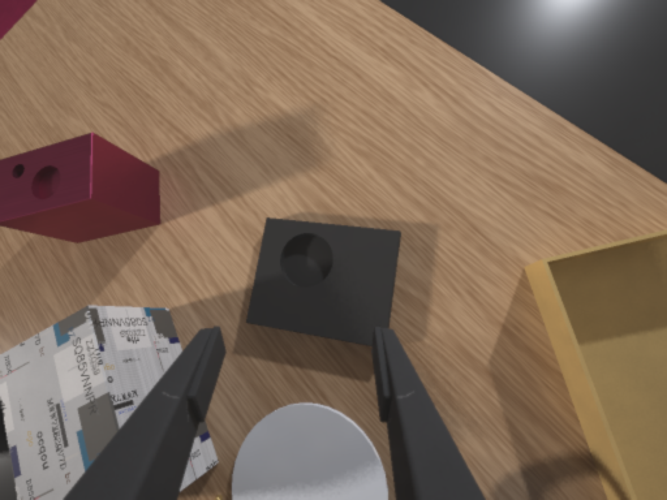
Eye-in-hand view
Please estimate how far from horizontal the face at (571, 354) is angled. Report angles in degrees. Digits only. 89
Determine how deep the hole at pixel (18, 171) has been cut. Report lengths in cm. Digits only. 0.4
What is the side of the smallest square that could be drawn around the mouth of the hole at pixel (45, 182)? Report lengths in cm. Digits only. 2.1
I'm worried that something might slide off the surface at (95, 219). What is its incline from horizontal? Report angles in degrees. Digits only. 90
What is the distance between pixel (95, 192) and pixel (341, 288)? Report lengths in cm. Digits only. 15.1
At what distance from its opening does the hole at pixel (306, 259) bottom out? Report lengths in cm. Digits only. 0.7
